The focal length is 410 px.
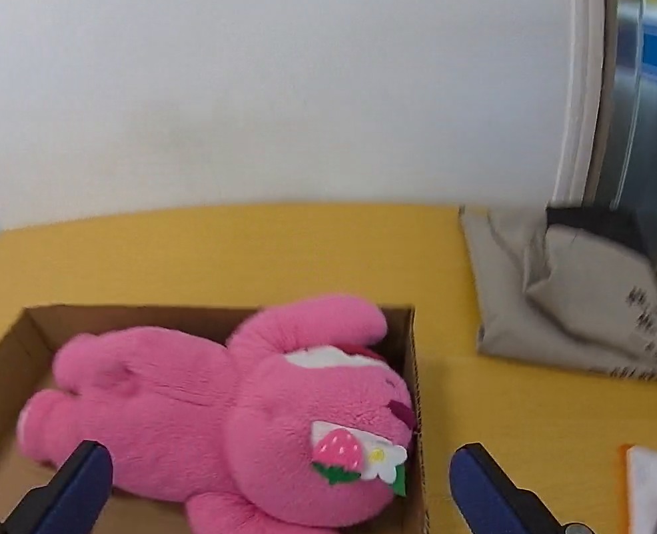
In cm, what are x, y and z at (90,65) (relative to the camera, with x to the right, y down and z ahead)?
(-41.1, -38.6, 58.9)

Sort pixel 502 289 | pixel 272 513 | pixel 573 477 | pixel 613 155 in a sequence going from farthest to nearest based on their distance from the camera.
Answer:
pixel 613 155, pixel 502 289, pixel 573 477, pixel 272 513

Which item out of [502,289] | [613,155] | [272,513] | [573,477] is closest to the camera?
[272,513]

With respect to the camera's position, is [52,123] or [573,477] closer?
[573,477]

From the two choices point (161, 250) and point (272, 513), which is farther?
point (161, 250)

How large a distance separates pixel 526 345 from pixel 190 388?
0.355 m

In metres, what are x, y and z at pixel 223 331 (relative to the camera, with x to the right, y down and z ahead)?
(-0.100, 0.060, 0.378)

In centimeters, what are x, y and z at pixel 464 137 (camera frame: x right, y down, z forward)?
(23.6, -22.8, 65.8)

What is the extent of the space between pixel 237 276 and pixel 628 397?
53.7 cm

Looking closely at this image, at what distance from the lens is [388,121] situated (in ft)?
2.145

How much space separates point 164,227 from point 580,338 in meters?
0.684

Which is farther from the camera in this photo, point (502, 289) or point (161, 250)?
point (161, 250)

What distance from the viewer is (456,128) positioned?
0.651 meters

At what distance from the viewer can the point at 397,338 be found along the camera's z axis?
1.194 feet

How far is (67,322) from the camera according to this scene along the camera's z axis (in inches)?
15.32

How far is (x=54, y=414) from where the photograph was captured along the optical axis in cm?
28.9

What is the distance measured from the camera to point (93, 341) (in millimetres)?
346

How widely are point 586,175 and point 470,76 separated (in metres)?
0.291

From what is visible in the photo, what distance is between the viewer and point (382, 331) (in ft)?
1.114

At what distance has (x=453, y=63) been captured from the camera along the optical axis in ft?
1.931

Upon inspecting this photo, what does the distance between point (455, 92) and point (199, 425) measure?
61.9cm

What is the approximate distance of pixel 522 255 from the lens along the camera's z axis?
0.518 m

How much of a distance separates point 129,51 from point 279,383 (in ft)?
2.090
